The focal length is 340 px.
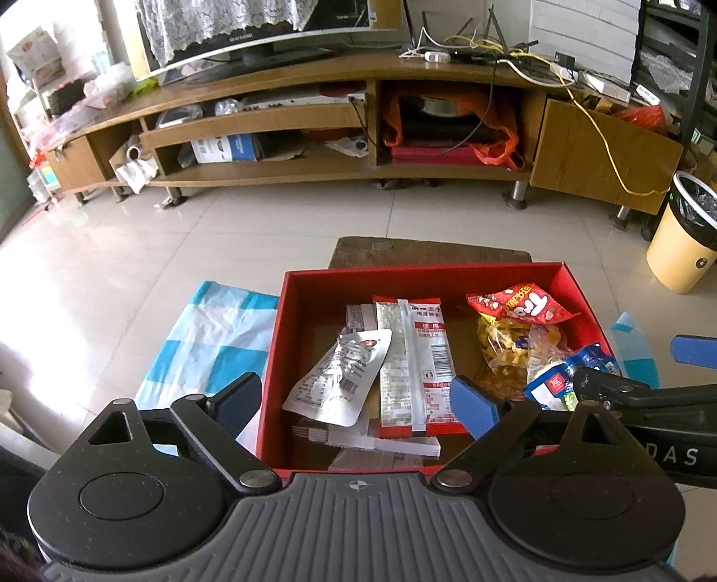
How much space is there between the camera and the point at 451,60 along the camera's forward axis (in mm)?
625

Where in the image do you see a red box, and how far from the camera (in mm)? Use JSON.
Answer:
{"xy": [287, 286], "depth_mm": 288}

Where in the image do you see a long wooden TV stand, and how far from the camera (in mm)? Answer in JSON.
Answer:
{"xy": [313, 112], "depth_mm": 661}

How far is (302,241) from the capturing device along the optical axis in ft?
2.703

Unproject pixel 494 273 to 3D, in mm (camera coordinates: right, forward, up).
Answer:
(130, 302, 27)

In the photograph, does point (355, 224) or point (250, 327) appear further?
point (355, 224)

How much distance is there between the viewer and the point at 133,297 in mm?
767

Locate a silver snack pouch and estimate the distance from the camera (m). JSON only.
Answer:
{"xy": [340, 376], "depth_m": 0.250}

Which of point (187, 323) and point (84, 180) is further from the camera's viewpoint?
point (84, 180)

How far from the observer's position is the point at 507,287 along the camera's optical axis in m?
0.314

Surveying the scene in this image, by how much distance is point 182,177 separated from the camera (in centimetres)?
90.4

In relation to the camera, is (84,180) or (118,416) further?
(84,180)

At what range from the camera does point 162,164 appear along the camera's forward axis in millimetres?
886

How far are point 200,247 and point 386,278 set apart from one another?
2.394ft

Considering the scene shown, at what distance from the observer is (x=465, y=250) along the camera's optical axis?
0.428m

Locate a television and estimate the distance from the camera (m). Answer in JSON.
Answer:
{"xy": [251, 32], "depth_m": 0.679}

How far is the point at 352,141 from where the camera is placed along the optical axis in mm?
885

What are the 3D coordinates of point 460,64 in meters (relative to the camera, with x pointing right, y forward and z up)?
(0.237, 0.605, 0.548)

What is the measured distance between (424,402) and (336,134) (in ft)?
2.917

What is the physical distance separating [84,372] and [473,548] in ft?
3.063

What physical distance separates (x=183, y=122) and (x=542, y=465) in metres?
1.011

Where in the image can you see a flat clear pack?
[373, 460]
